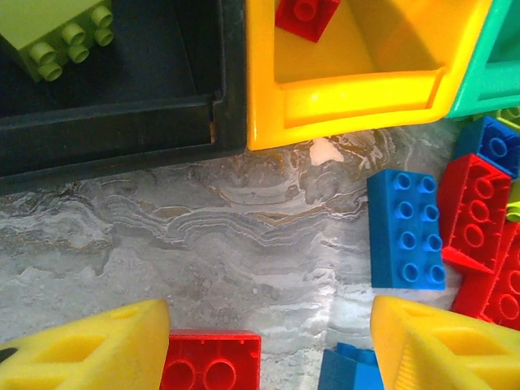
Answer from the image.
In photo terms, if a rope tied to the blue brick @ (349, 367) is pulled rightwards, does the blue brick @ (349, 367) move away from the centre or toward the centre?
Answer: away from the centre
If a level laser beam moves downward across the image from its top, which of the blue lego @ (403, 211) or the blue brick @ (349, 367) does it cross first?
Answer: the blue lego
If this image were a map with north pointing up, which of the blue lego @ (403, 211) or the blue brick @ (349, 367) would lie further north?
Answer: the blue lego
